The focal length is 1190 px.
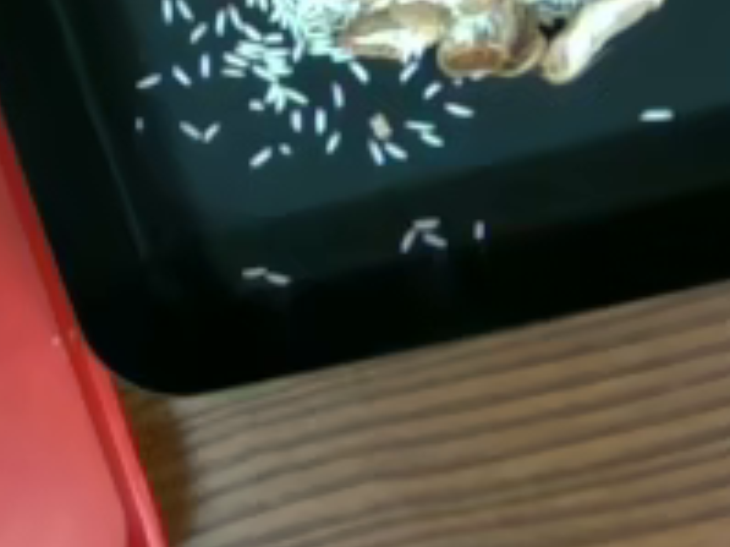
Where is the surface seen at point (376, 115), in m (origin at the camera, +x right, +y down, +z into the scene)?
(0.002, -0.041, 0.312)

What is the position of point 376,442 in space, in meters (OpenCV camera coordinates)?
(0.001, 0.048, 0.351)

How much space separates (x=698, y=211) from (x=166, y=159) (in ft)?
0.445

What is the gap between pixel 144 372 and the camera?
308 millimetres

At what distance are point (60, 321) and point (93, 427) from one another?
0.035 meters

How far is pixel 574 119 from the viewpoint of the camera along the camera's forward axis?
0.311 m

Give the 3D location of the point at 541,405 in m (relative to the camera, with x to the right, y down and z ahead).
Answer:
(0.046, 0.035, 0.344)

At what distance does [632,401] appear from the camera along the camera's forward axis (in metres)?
0.342

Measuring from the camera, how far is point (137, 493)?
343 mm

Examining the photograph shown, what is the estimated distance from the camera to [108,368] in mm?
299

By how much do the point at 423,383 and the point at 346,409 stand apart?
0.076ft

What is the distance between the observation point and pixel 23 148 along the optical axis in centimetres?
29.3

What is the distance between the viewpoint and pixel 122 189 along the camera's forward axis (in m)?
0.322

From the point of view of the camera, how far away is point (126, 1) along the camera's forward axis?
304mm

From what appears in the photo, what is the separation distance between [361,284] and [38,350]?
3.82 inches

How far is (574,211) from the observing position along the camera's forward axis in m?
0.320
